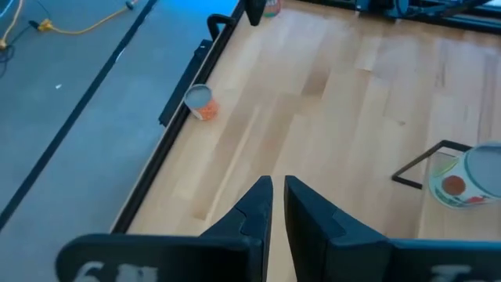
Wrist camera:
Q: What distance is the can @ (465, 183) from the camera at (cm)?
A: 29.5 cm or so.
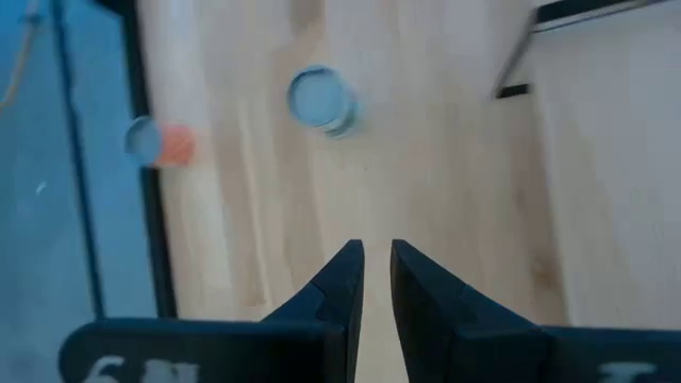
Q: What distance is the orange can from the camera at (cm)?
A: 44.9 cm or so.
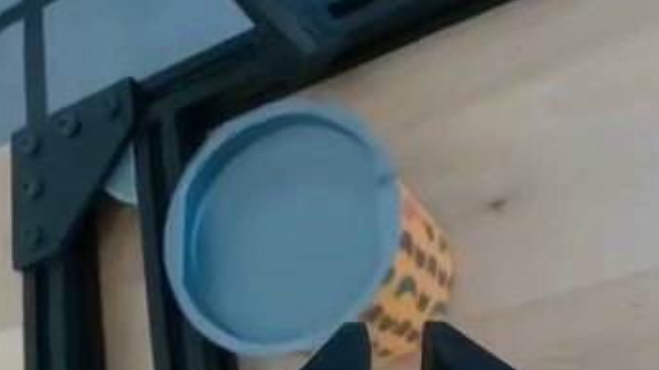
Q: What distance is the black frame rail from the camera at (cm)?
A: 20.1 cm or so.
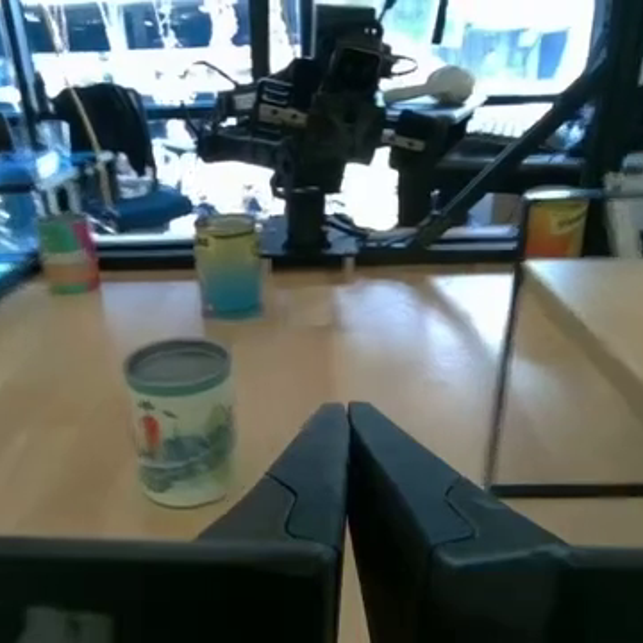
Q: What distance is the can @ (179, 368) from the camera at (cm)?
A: 34.6 cm or so.
